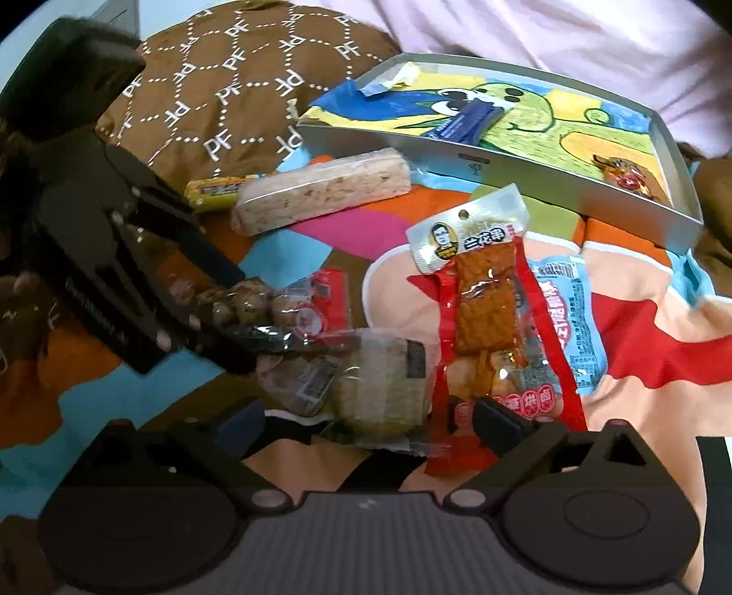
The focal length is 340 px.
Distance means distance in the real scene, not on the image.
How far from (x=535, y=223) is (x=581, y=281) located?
5.4cm

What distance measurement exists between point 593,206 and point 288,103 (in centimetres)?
30.2

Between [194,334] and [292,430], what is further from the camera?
[292,430]

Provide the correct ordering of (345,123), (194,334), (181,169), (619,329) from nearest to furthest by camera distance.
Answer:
(194,334), (619,329), (181,169), (345,123)

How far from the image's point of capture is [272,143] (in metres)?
0.304

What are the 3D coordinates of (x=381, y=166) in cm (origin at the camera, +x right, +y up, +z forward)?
(1.0, 10.9, 22.8)

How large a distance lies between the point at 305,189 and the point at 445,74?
322 millimetres

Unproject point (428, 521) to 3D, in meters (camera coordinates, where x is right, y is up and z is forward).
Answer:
(0.010, -0.035, 0.050)

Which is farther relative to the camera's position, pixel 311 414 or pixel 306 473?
pixel 311 414

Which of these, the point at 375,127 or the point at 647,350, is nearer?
the point at 647,350

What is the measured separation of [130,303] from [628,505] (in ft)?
0.515

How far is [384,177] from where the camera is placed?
0.230m

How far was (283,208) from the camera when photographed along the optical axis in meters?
0.227

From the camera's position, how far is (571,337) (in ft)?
0.549

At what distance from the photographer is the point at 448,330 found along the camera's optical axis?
195mm

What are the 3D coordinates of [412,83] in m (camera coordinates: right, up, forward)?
(0.060, 0.310, 0.369)

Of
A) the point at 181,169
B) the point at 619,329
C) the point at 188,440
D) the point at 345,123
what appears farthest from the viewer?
the point at 345,123

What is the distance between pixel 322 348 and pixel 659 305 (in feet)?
0.693

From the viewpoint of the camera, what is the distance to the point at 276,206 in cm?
22.4

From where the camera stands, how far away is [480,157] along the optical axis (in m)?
0.213

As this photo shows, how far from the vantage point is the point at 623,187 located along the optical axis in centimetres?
19.5

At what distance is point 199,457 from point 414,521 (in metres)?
0.050

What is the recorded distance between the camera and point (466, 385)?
173mm
